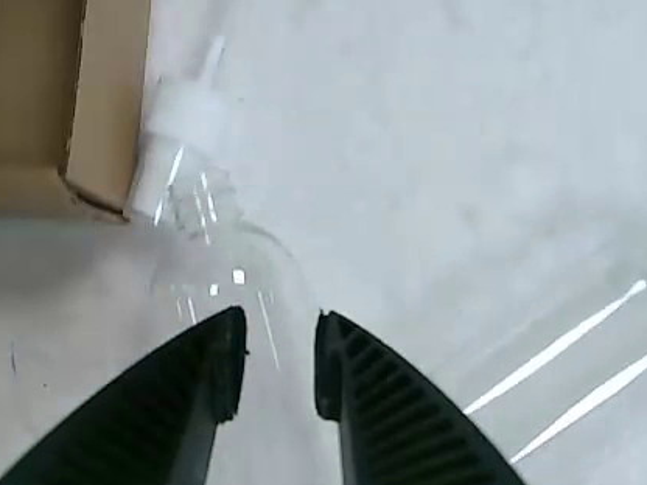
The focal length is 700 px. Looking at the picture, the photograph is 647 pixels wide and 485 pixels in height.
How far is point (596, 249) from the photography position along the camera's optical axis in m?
0.214

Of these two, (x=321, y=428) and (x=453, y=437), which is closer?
(x=453, y=437)

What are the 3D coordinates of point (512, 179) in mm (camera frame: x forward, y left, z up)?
(217, -57, 19)

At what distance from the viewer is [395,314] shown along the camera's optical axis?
21.1cm

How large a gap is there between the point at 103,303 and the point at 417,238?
10.1 cm

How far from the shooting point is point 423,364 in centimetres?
20.8

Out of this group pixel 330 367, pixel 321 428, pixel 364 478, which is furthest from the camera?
pixel 321 428

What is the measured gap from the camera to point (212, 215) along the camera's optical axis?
0.715 ft

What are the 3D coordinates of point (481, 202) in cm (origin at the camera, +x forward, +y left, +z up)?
(21.6, -4.8, 1.2)

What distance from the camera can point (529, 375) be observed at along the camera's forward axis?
207 mm

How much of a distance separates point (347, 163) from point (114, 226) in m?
0.077

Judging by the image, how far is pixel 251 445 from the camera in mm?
207

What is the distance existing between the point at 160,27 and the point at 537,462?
17.9cm

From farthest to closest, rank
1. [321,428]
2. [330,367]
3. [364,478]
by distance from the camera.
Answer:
[321,428] > [330,367] > [364,478]

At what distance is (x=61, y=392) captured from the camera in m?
0.216

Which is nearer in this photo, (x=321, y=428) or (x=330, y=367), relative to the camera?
(x=330, y=367)

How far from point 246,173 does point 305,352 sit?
5.9 cm

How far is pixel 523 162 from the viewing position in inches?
8.59

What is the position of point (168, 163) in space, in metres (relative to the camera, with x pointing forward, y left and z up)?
(0.219, 0.049, 0.025)

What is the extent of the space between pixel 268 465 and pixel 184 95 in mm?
117

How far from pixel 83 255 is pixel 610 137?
0.552 ft

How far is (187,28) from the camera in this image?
23.2 cm

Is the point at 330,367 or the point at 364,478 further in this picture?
the point at 330,367
